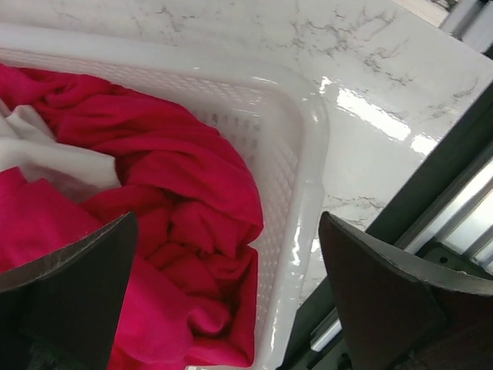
Query: Are the fingers to the right of the white t-shirt located at (44, 160)? True or false?
Result: true
Query: Based on the image, should the gripper go right or left to line up with the white slotted basket located at (307, 168)?
Result: right
